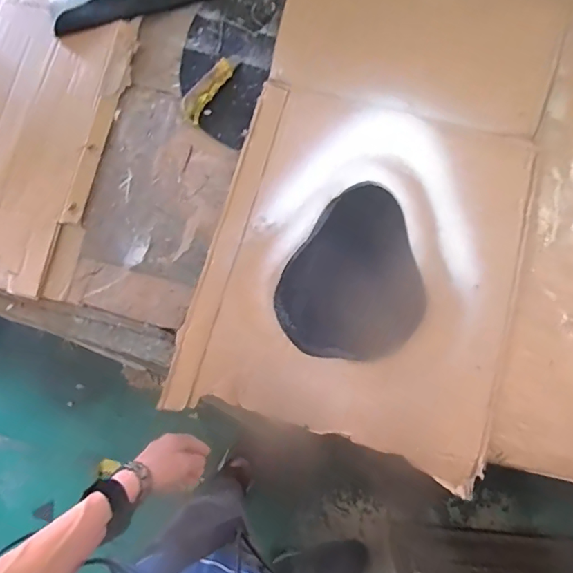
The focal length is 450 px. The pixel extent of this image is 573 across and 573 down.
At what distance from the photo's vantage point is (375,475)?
134.0 cm

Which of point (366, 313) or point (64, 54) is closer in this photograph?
point (366, 313)

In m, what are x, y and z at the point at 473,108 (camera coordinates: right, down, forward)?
(0.311, -0.296, 0.731)

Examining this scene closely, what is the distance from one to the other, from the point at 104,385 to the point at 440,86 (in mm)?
1320

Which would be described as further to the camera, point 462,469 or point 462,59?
point 462,59

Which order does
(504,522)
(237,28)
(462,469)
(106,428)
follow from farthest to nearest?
(106,428)
(504,522)
(237,28)
(462,469)

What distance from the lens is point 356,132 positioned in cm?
75.5

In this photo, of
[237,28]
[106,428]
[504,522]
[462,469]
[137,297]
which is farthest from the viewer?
[106,428]

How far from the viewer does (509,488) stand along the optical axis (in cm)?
133.4

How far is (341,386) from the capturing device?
0.693 m

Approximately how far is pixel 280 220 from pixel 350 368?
0.262m

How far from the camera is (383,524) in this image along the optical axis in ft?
4.274

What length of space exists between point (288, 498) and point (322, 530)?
0.427 feet

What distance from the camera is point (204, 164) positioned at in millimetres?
755

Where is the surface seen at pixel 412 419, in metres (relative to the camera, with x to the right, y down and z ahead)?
(0.193, 0.201, 0.670)

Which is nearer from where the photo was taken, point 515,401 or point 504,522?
point 515,401

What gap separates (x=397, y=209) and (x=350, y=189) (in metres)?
0.084

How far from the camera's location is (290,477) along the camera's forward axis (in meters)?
1.312

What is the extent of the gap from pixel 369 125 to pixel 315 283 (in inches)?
11.31

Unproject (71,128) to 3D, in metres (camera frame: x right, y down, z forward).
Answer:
(-0.351, -0.261, 0.769)

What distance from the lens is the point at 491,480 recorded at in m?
1.348

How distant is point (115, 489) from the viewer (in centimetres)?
54.1

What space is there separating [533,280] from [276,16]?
63.1cm
